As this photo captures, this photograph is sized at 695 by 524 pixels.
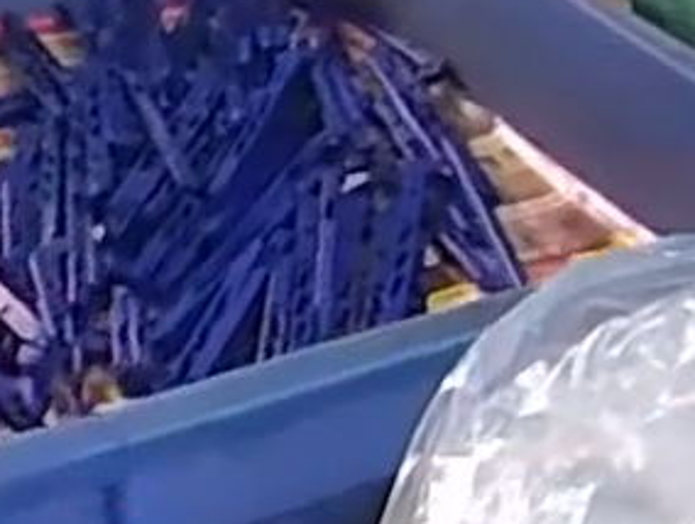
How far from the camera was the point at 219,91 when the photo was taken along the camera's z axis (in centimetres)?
67.1

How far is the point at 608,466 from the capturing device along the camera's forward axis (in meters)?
0.37

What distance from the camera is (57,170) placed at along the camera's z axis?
0.64 m

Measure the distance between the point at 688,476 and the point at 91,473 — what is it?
13.8 centimetres

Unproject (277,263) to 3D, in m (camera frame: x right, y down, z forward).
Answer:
(-0.024, 0.000, 0.573)

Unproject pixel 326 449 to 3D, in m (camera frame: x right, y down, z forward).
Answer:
(-0.005, 0.047, 0.423)

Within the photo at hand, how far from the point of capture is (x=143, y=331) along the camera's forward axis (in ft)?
1.82

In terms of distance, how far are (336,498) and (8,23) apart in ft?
1.30

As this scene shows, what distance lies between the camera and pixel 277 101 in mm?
670

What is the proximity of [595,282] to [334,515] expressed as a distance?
12.0cm

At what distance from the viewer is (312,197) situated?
0.61 m

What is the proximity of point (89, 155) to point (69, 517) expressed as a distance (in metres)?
0.26

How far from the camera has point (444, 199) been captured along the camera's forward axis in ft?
2.01

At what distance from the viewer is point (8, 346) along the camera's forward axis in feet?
1.74

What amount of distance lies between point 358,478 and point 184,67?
12.19 inches

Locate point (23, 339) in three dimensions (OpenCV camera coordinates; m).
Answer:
(-0.103, 0.024, 0.530)

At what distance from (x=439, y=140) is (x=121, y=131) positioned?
124 mm

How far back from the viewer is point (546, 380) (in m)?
0.36
